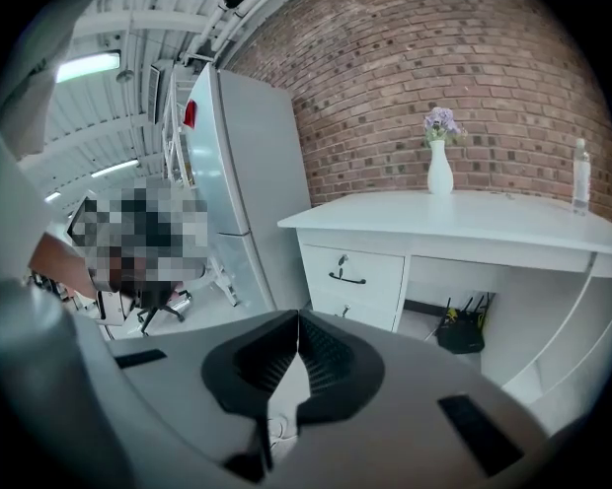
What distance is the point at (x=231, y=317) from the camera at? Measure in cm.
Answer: Approximately 108.6 centimeters.
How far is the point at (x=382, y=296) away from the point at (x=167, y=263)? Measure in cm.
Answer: Approximately 45.6 centimeters.
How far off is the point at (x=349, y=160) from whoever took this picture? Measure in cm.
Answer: Approximately 76.6 centimeters.
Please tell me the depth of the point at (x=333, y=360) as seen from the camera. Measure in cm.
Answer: Approximately 6.7 centimeters.
